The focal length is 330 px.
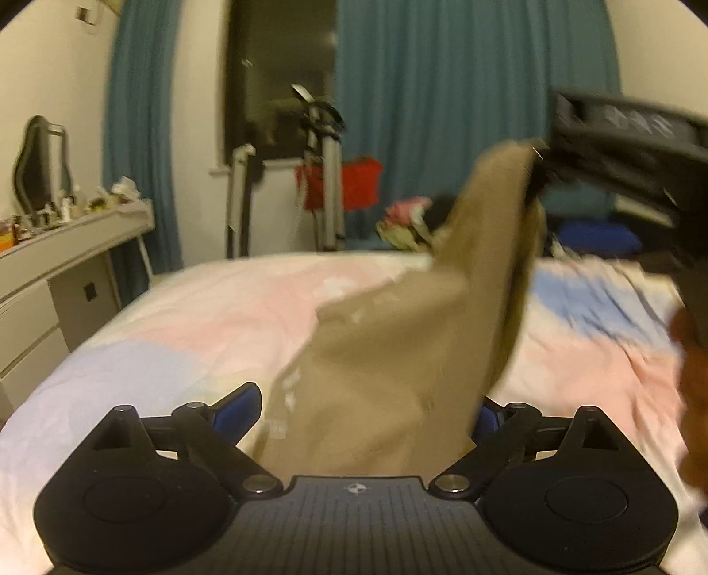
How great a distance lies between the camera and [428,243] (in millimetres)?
1350

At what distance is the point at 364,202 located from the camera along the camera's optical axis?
50.12 inches

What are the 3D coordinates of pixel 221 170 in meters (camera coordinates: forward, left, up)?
(1.555, 0.719, 0.731)

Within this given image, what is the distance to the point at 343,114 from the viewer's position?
137.8 cm

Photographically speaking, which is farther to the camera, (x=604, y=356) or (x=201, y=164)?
(x=201, y=164)

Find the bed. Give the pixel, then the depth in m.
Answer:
(177, 331), 0.413 m

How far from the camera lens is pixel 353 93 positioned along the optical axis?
1338 mm

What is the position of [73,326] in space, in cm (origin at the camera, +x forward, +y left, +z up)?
(122.3, 144.4, -9.4)

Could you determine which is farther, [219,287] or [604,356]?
[219,287]

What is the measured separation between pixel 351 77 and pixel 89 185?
1471mm

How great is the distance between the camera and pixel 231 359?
0.36 metres

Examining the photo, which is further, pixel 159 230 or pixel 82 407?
pixel 159 230

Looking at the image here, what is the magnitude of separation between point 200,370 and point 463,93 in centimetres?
170.6

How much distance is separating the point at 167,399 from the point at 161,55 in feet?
6.18

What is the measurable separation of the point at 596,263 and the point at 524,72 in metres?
1.36

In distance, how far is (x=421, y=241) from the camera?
1.38 meters

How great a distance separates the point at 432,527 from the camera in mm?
48

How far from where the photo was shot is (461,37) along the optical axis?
1214 millimetres
